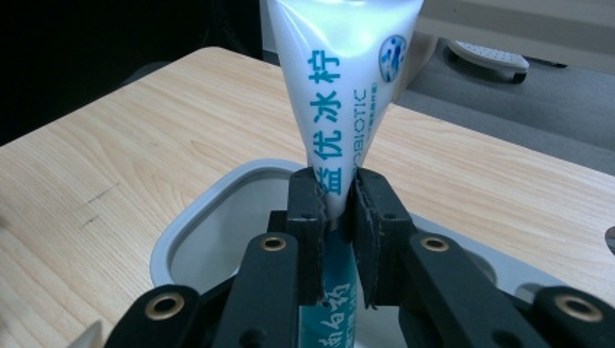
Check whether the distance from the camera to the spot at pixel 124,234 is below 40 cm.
Yes

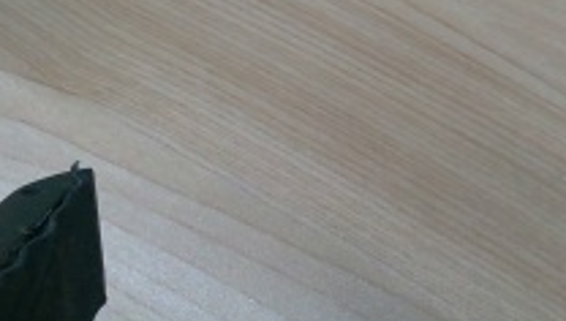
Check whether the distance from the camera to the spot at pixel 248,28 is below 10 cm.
No

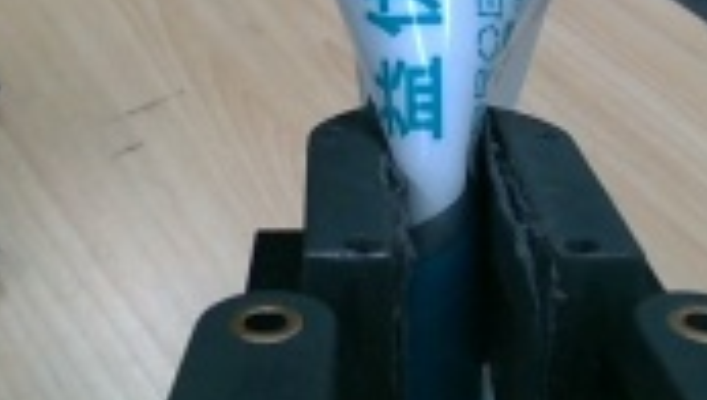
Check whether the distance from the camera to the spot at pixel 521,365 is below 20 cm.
Yes

